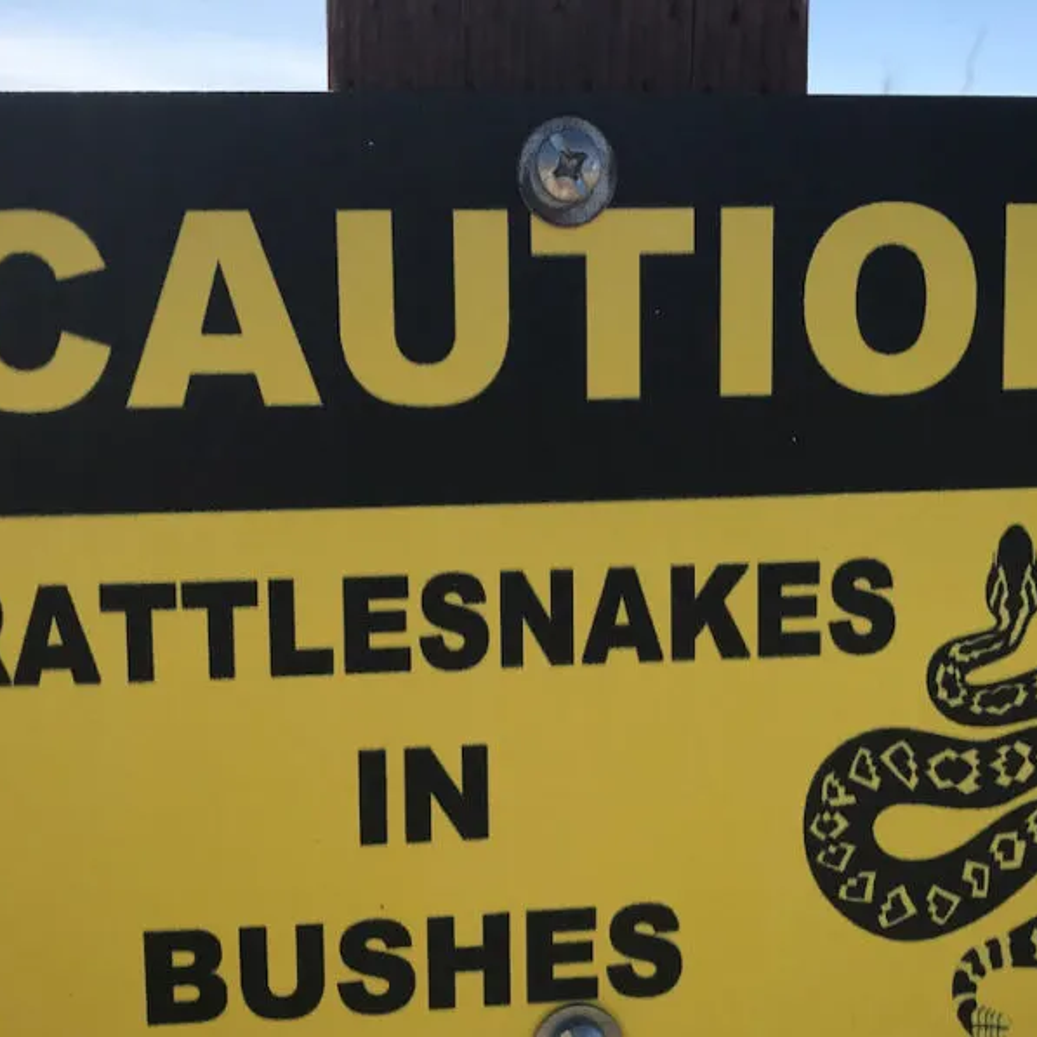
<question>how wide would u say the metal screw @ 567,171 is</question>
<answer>roughly 0.020 m</answer>
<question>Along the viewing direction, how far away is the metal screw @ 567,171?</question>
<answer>roughly 0.338 m</answer>
